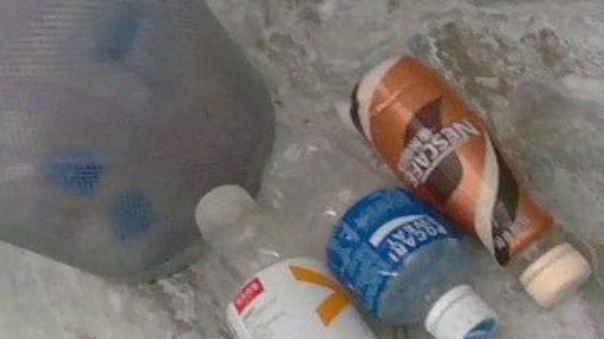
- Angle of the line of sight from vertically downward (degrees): 40
